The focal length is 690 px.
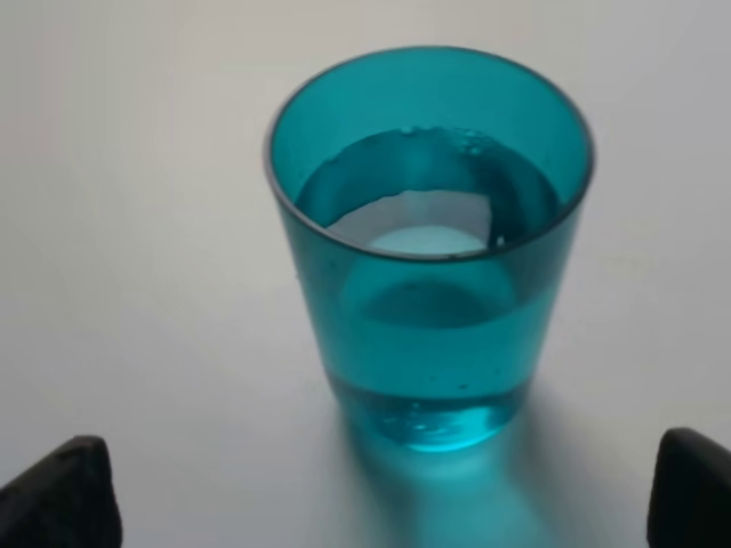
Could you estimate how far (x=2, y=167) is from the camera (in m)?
0.281

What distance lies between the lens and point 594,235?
0.245 meters

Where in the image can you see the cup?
(428, 287)

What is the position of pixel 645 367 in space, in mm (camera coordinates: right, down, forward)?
(86, 28, 217)

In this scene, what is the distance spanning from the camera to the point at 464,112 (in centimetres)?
18.1

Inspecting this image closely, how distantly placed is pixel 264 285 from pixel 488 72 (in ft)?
0.359

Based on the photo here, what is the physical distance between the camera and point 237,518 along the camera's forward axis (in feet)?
0.643

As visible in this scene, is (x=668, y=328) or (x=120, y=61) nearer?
(x=668, y=328)

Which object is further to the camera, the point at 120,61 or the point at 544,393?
the point at 120,61

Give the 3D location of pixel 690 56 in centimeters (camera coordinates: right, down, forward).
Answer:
(13.6, -9.2, 29.6)

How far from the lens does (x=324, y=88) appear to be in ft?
0.553

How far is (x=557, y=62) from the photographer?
0.976ft

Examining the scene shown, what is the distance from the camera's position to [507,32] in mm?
311

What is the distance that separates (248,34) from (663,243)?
20.1 cm

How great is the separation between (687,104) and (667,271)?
0.277ft

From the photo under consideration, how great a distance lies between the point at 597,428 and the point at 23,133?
0.250 m

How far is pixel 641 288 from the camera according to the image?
0.232 meters
